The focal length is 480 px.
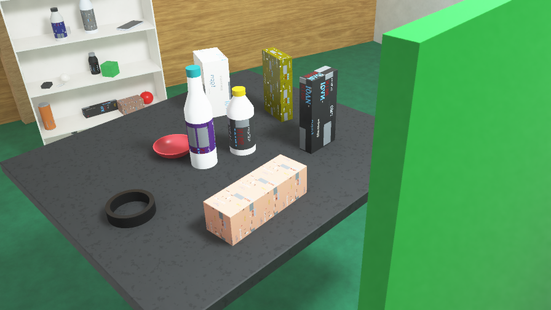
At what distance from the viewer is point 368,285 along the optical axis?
31.1 centimetres

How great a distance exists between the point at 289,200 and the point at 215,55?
497 mm

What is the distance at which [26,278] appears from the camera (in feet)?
6.04

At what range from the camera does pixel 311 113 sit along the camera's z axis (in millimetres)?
1075

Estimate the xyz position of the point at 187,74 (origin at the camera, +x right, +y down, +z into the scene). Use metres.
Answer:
(-0.181, -0.166, 0.991)

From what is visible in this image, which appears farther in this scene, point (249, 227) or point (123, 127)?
point (123, 127)

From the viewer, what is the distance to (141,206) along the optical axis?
38.40 inches

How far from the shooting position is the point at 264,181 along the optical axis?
36.39 inches

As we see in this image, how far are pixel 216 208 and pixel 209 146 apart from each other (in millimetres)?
242

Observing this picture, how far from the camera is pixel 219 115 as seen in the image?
1.31 m

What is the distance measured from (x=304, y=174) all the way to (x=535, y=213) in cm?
48.3

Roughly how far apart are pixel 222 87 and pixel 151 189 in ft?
1.23

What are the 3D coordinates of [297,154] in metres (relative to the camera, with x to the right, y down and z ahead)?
(0.053, -0.001, 1.131)

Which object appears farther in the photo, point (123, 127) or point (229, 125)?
point (123, 127)

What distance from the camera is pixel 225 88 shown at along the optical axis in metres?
1.28

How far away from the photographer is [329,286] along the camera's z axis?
1.77 m

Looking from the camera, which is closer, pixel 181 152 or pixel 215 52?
pixel 181 152
